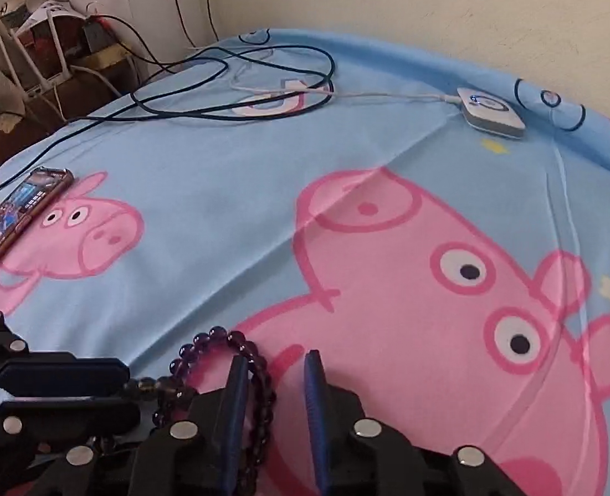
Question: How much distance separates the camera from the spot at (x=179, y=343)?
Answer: Close to 0.133 meters.

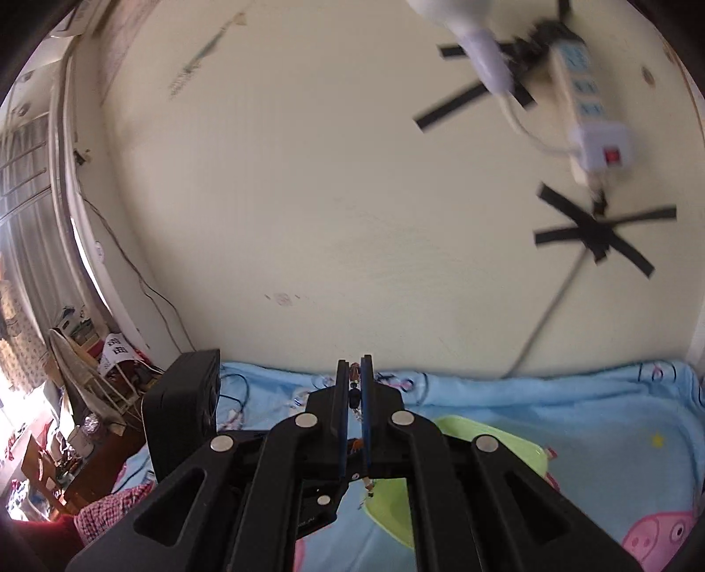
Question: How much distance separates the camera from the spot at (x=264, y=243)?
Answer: Close to 0.433 meters.

